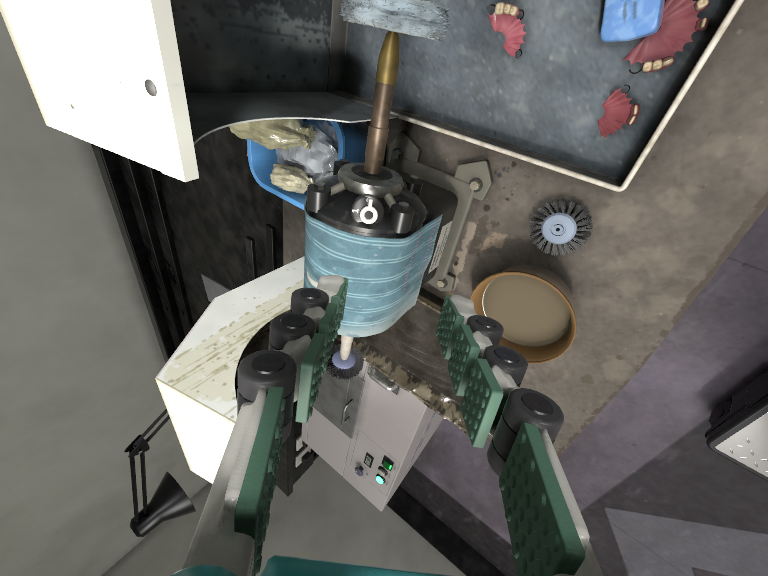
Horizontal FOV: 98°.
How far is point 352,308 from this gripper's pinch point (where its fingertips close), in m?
0.201

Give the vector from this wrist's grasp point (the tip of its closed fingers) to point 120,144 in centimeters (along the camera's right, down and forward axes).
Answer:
(-14.6, -9.3, 3.3)

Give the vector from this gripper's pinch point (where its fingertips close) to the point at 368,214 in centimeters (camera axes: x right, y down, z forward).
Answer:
(-1.7, -7.5, 12.3)

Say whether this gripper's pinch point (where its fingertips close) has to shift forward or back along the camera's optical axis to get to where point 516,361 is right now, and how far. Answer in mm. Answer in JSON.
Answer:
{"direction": "back", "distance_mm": 36}

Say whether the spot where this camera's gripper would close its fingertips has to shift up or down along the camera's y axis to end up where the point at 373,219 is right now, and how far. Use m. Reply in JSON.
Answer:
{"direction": "up", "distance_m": 0.072}

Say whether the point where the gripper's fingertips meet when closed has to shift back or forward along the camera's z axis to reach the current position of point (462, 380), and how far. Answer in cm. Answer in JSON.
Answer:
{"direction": "back", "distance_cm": 2.4}

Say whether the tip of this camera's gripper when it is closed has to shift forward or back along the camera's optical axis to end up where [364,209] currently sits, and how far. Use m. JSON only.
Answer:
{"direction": "forward", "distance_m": 0.121}

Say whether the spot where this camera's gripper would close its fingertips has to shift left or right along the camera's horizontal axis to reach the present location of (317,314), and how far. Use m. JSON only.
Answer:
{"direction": "left", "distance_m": 0.028}

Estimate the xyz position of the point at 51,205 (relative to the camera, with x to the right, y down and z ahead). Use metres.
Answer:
(-0.914, -0.227, 0.926)

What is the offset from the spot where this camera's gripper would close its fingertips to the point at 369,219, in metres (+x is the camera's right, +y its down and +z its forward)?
(-0.016, -0.072, 0.125)

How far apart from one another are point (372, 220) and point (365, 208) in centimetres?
1.1

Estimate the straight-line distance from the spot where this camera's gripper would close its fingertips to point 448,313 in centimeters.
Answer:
2.6

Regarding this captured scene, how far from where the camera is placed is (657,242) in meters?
0.329

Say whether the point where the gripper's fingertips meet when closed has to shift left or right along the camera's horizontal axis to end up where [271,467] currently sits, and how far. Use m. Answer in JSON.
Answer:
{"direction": "left", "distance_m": 0.026}

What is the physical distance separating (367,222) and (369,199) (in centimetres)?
1.8

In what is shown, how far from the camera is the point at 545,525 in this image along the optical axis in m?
0.066

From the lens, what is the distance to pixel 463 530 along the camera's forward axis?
218.9cm

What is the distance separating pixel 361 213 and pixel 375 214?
0.44 inches

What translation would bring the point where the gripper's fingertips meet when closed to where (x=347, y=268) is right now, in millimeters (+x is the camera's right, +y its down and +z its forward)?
(-39, -34, 167)

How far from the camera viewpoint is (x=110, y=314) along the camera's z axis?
1197mm
